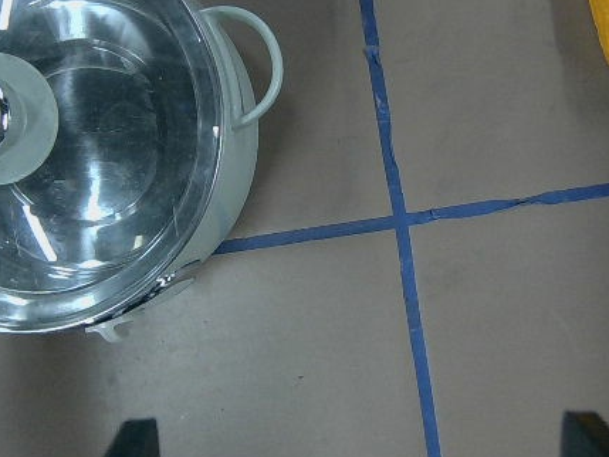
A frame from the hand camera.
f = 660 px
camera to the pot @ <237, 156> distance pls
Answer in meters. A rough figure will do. 0.42 meters, roughly.
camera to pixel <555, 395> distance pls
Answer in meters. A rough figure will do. 0.50 meters, roughly.
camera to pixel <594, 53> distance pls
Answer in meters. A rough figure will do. 0.48 meters, roughly.
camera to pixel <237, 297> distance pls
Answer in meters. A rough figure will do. 0.52 meters, roughly.
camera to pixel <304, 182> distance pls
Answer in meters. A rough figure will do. 0.50 meters, roughly.
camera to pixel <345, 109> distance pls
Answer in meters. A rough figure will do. 0.50 meters, roughly.
